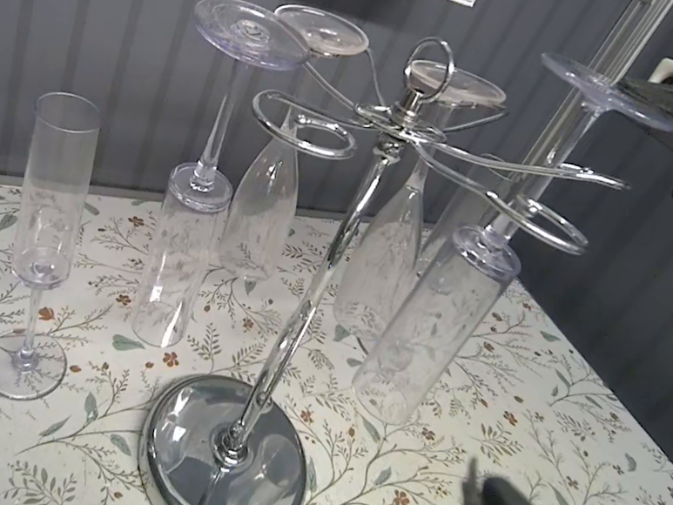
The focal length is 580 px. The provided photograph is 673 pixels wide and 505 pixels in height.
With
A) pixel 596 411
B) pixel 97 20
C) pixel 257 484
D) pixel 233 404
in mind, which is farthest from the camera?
pixel 596 411

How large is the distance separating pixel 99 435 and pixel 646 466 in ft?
2.078

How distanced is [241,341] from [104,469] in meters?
0.200

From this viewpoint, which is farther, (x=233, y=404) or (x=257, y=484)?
(x=233, y=404)

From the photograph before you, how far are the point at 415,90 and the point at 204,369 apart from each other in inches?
13.99

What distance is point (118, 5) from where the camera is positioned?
59.4 cm

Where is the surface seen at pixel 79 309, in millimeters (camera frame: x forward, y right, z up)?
(555, -257, -53)

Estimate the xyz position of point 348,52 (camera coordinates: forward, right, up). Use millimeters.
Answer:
(398, 6, 129)

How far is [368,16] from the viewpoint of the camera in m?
0.740

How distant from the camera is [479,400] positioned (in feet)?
2.420

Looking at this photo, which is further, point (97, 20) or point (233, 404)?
point (97, 20)

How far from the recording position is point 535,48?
35.12 inches

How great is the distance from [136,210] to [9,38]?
0.785 ft

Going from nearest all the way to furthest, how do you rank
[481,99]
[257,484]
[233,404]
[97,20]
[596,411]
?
[481,99], [257,484], [233,404], [97,20], [596,411]

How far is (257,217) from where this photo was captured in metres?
0.490

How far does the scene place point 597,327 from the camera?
0.981m

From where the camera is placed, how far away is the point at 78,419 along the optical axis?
0.480 meters

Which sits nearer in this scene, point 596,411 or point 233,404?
point 233,404

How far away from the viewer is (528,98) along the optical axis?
95.8cm

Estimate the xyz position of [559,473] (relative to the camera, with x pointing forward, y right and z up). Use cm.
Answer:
(71.2, 22.8, -21.5)

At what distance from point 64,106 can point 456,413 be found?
524mm

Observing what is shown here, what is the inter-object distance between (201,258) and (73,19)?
0.348 meters

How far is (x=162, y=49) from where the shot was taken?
2.128 feet
